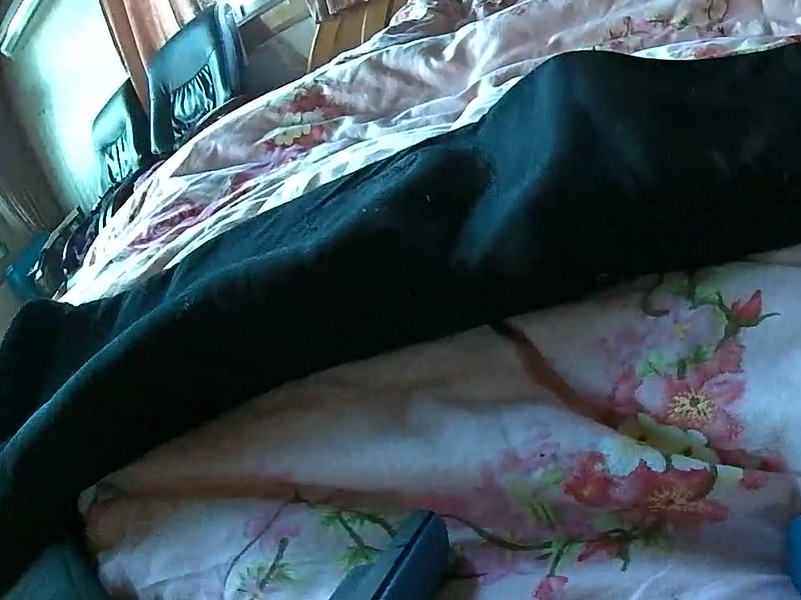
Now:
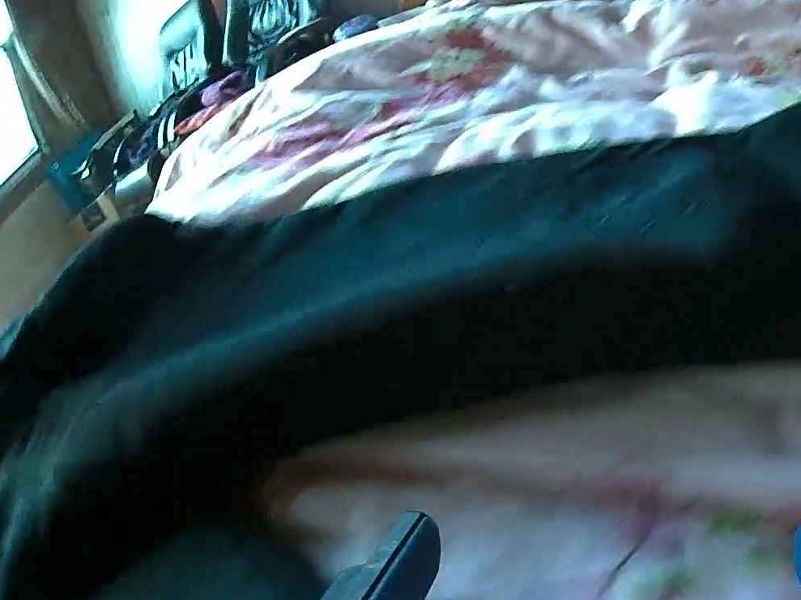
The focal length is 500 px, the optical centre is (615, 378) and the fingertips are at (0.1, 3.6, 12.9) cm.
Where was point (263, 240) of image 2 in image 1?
[117, 314]
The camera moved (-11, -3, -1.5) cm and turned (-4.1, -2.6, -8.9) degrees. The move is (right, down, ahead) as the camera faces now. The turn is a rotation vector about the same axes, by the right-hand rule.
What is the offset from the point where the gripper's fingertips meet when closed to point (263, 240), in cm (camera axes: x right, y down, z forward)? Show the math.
In image 1: (117, 314)
Lens distortion: too large to triangulate
Depth ≈ 22.7 cm
Right of the camera ≈ -20.3 cm
Down from the camera ≈ -7.9 cm
Offset = (right, down, depth) - fingertips = (-20.3, -7.9, 22.7) - (0.1, 3.6, 12.9) = (-20.4, -11.5, 9.8) cm
Between the fingers? no
